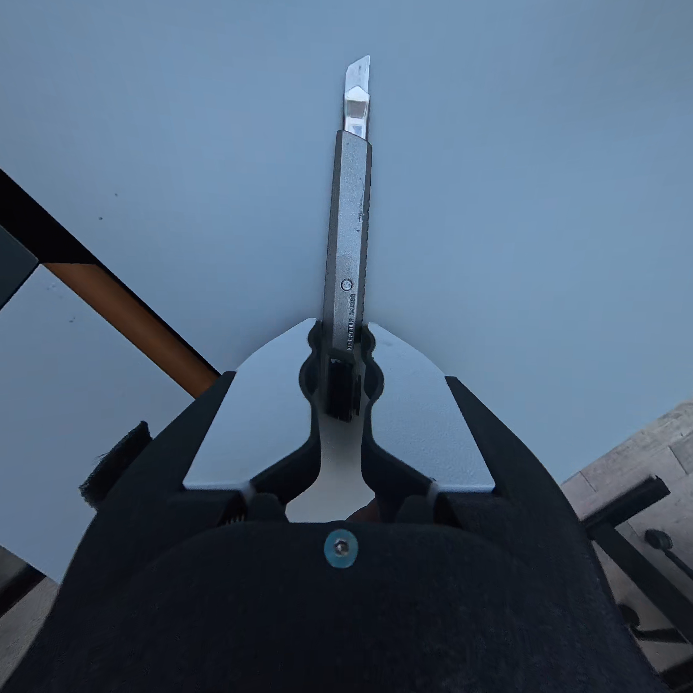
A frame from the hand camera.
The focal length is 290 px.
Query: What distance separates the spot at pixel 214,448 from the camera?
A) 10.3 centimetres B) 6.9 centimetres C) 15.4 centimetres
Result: B
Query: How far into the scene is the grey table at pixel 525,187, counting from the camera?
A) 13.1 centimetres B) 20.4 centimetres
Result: A
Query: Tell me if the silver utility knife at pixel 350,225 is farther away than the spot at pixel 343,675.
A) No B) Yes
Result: B
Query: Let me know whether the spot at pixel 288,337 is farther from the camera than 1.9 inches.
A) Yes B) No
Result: A
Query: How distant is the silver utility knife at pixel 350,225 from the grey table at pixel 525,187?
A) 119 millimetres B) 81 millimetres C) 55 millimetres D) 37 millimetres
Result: B
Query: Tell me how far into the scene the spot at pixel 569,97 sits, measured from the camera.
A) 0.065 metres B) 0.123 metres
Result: B
